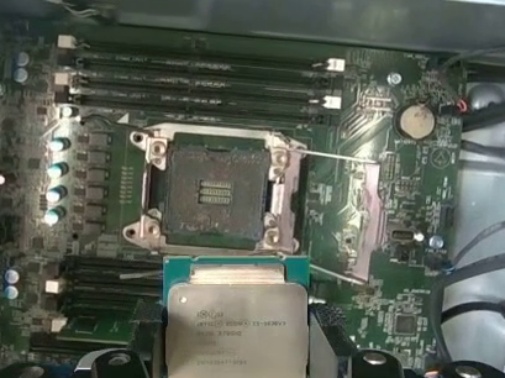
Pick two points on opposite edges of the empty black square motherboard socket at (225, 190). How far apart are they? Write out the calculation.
Real size ~ 9.9 cm
Edge pixels: (127, 186), (297, 194)
Size in pixels = sqrt((297 - 127)**2 + (194 - 186)**2) = 170 px
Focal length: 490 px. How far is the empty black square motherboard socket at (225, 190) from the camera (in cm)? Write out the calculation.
Distance = focal length * real size / size in pixels = 490 * 9.9 / 170 = 28.5 cm
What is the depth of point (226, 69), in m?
0.284
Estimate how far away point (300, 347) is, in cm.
14.5
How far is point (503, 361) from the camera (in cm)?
31.5
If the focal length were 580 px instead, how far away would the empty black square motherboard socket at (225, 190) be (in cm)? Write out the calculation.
Distance = focal length * real size / size in pixels = 580 * 9.9 / 170 = 33.8 cm
